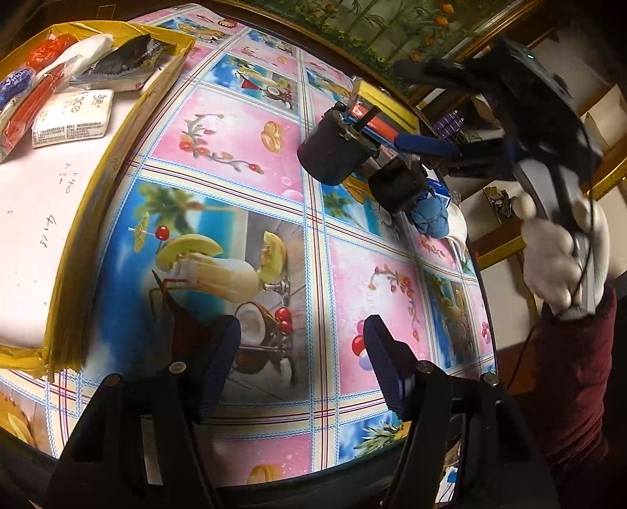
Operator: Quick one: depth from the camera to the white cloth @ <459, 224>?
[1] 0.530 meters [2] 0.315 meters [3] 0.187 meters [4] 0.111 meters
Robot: [2] 0.315 meters
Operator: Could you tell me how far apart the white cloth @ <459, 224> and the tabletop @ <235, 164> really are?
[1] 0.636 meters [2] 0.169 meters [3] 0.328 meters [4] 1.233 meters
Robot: [3] 0.328 meters
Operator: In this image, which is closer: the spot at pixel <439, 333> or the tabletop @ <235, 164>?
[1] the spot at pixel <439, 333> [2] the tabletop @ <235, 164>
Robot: [2] the tabletop @ <235, 164>
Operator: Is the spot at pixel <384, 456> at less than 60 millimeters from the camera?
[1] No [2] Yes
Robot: [1] No
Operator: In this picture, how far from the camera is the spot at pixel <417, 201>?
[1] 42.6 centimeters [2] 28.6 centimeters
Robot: [2] 28.6 centimeters
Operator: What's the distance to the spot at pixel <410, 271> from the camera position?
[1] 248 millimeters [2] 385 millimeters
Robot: [1] 248 millimeters
